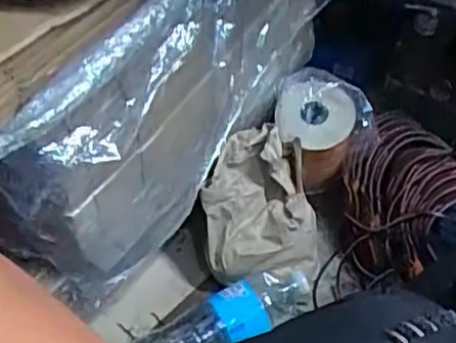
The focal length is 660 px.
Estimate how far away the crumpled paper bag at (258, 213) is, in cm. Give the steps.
Edges: (266, 122), (266, 272)
Real size ≈ 18.5 cm
Apparent size = 272 − 122 = 150 px
Depth = focal length × real size / apparent size = 660 × 18.5 / 150 = 81.4 cm
